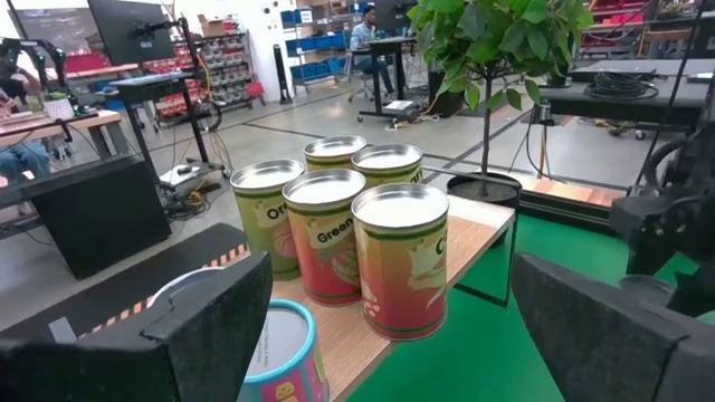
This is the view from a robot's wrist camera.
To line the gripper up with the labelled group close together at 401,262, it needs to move 1.6 cm to the right.
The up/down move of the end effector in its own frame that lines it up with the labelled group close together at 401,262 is 6.0 cm down.
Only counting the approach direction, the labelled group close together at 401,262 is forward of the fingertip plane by 11.0 cm.
